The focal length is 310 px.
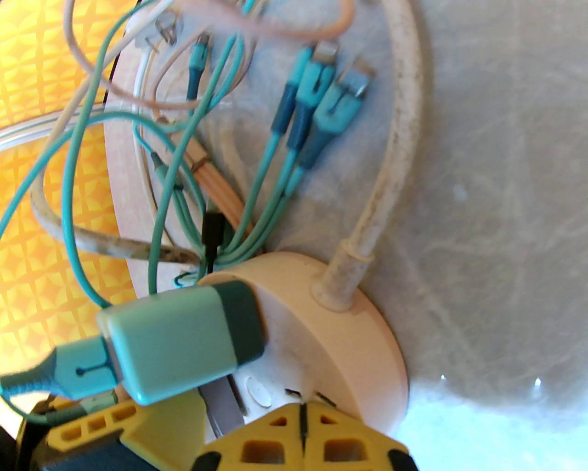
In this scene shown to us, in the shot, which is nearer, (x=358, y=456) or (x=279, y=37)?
(x=358, y=456)

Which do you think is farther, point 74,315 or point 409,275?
point 74,315

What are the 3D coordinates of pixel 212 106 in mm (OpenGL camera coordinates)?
(-39, 69, -129)

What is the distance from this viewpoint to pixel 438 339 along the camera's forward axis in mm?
83

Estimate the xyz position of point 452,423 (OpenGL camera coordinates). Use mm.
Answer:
(55, -59, -84)

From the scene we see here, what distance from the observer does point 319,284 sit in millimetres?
89

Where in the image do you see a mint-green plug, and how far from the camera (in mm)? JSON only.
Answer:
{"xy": [183, 336], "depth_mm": 76}

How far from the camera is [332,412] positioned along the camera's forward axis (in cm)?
7.9

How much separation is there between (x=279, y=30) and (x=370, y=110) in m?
0.055

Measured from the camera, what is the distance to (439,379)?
0.085 metres

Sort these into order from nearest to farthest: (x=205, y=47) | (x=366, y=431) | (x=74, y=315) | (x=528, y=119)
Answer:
(x=528, y=119), (x=366, y=431), (x=205, y=47), (x=74, y=315)

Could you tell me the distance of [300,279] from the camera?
9.4 centimetres

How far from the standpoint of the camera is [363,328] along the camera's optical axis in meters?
0.088

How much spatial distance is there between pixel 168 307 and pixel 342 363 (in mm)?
49

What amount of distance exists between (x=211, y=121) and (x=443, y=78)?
0.393ft

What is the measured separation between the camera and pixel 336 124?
0.084 m

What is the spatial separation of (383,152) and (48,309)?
1.979 feet

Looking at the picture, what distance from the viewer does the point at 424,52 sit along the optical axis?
61 millimetres
